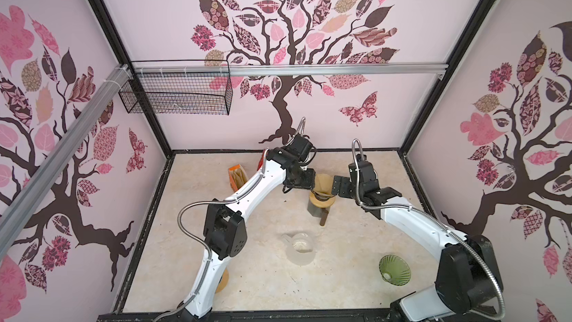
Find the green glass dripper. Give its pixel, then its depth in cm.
(394, 269), 84.4 cm
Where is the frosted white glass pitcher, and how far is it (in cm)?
(300, 249), 91.6 cm
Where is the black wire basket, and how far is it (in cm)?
(163, 88), 96.3 cm
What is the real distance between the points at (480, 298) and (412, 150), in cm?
92.1
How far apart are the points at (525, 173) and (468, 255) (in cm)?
44.5
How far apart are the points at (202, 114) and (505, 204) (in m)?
1.019
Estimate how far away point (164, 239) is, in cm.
94.0
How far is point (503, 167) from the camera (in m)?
0.747
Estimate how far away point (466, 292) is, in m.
0.438
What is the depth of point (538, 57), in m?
0.643
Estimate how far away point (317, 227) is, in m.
0.972
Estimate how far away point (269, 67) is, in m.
0.949
